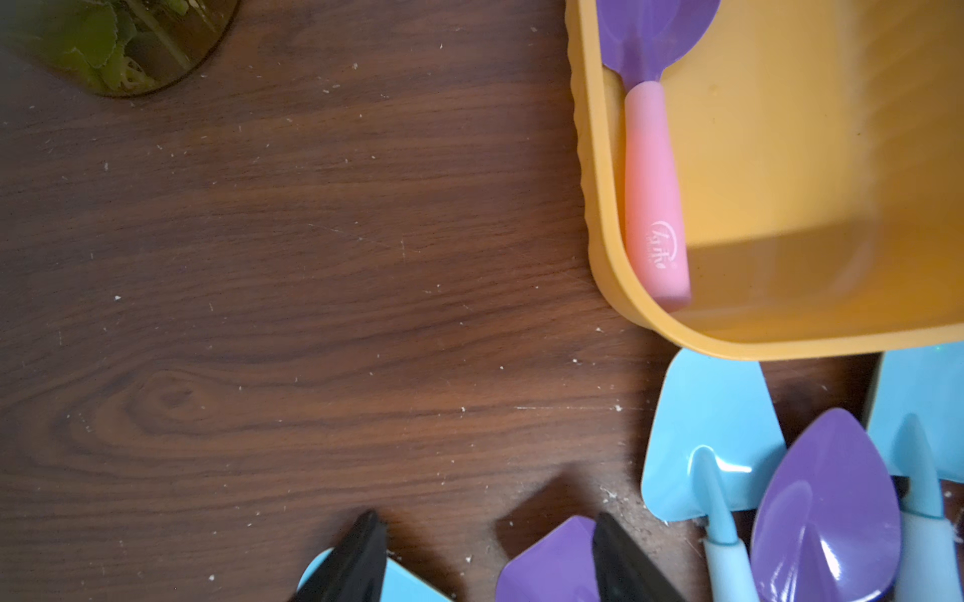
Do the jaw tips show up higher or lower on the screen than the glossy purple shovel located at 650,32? Lower
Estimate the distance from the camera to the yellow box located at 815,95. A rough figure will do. About 18 centimetres
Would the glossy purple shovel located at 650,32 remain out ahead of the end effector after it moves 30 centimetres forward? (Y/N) N
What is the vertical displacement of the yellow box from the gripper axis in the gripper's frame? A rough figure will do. Up by 10 centimetres
